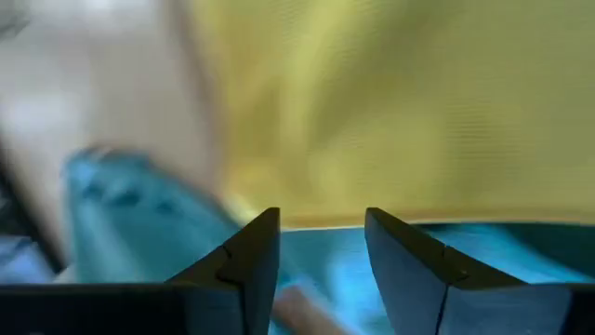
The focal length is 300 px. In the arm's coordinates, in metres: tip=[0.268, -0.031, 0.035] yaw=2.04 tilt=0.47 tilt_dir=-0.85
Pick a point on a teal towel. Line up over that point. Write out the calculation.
Teal towel: at (139, 205)
Where the gripper would land: (364, 168)
Gap right in the image ≈ -0.162 m
Gap up in the image ≈ -0.057 m
Image right, in the arm's axes = (cos(yaw), sin(yaw)) = (cos(2.04), sin(2.04)) = (-0.452, 0.892)
Image up, in the arm's axes = (-sin(yaw), cos(yaw)) = (-0.892, -0.452)
Move = gap right · image right + gap up · image up = -0.162 · (-0.452, 0.892) + (-0.057) · (-0.892, -0.452) = (0.124, -0.119) m
Goal = tip + move = (0.268, -0.031) + (0.124, -0.119) = (0.392, -0.150) m
Distance to move = √(0.124² + (-0.119)²) = 0.172 m
Lined up before the move (within 0.02 m)? 0.172 ≥ 0.02, so no
